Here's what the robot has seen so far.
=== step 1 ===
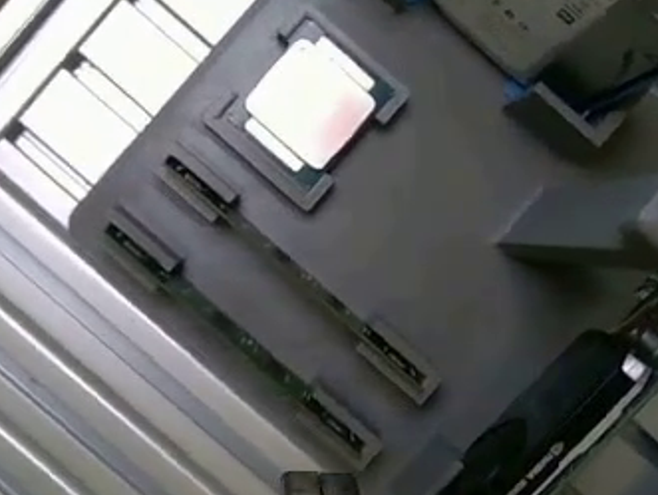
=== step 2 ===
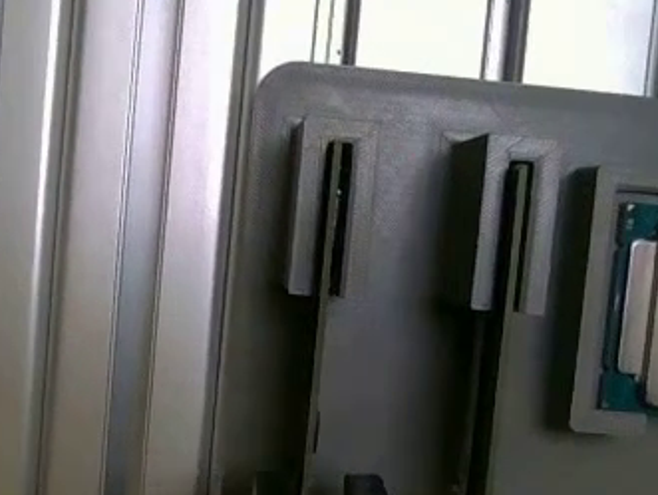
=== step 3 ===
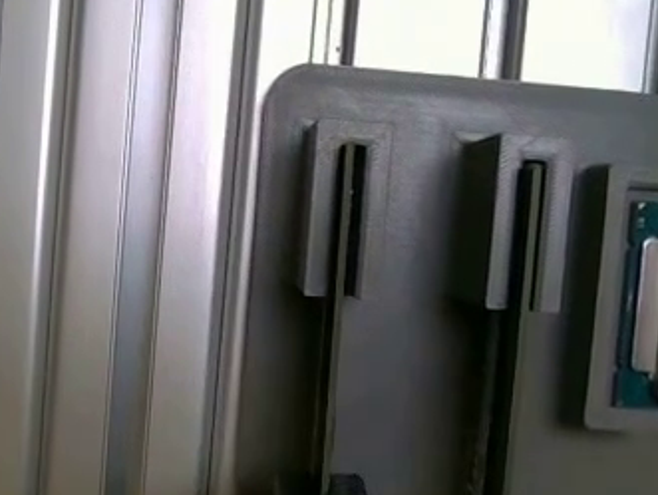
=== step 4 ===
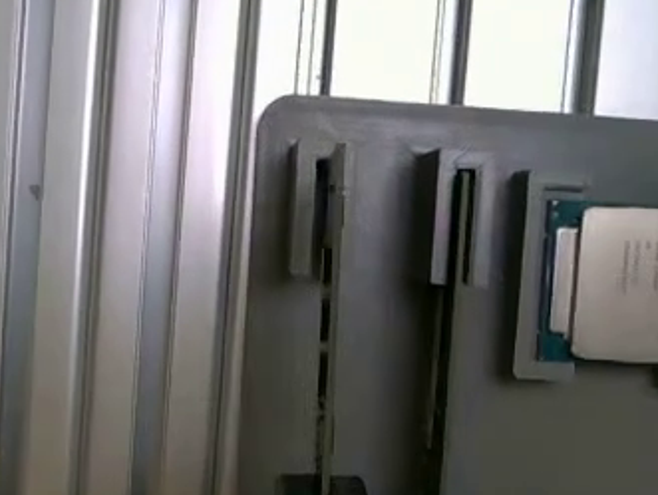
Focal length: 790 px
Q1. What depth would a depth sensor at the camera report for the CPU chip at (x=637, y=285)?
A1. About 21.9 centimeters

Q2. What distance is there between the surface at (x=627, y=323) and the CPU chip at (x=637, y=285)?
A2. About 1.1 centimeters

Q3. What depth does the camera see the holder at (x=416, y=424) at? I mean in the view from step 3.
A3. About 17.8 centimeters

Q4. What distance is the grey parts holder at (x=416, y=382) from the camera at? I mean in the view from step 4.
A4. About 22.5 centimeters

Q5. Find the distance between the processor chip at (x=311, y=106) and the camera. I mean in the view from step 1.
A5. About 31.8 centimeters

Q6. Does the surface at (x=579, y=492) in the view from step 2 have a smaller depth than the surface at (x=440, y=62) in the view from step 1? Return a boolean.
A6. True

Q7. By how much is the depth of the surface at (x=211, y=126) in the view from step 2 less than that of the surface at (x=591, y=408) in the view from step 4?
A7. 5.2 centimeters

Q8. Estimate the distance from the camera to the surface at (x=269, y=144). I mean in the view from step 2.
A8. About 17.7 centimeters

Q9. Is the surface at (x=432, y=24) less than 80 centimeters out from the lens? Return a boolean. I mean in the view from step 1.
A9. True

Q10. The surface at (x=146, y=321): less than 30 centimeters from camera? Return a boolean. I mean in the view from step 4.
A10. True

